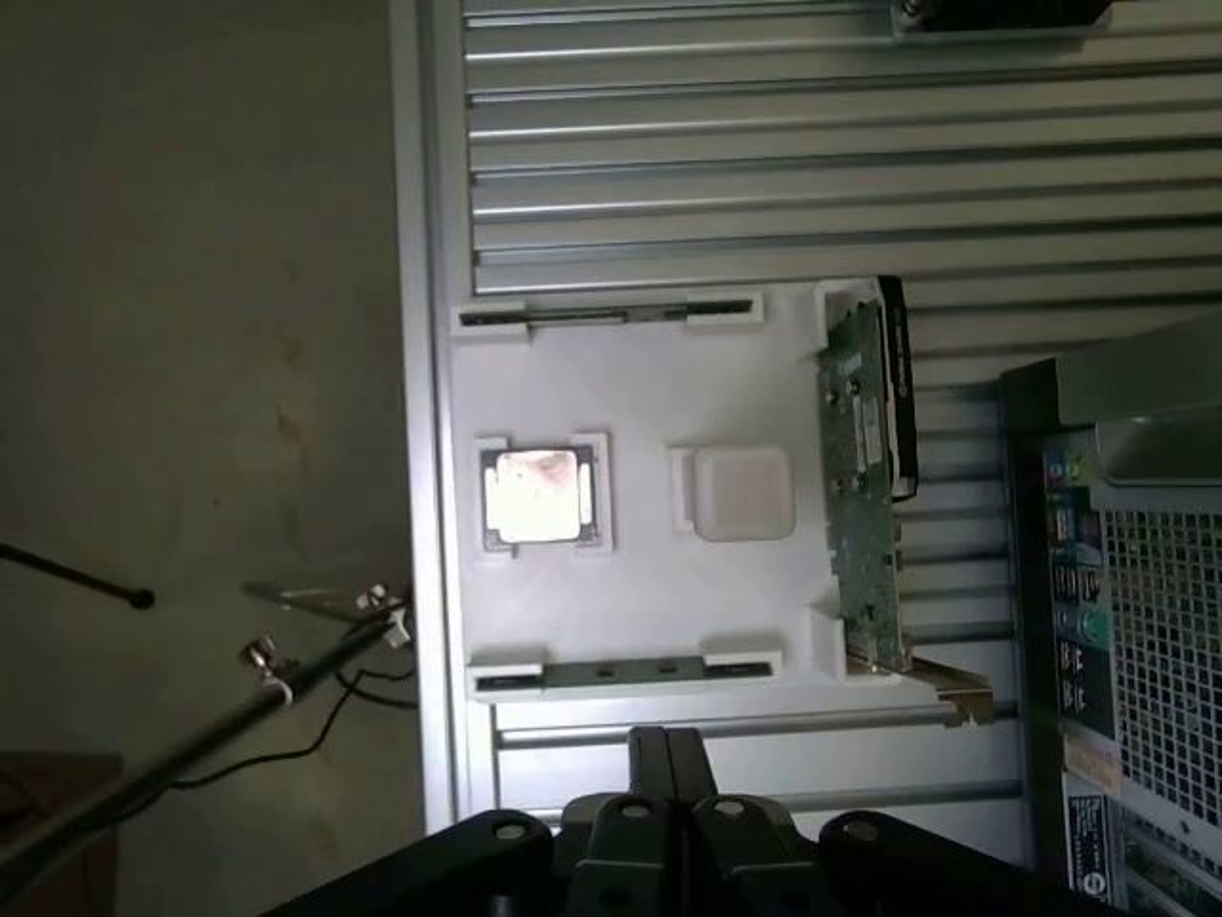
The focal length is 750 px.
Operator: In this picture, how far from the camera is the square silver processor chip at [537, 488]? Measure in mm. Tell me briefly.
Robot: In camera coordinates, the square silver processor chip at [537, 488] has a depth of 351 millimeters.
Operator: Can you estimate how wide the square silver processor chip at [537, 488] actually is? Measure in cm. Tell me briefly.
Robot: To fit around the square silver processor chip at [537, 488], the fingers should spread 5.1 centimeters.
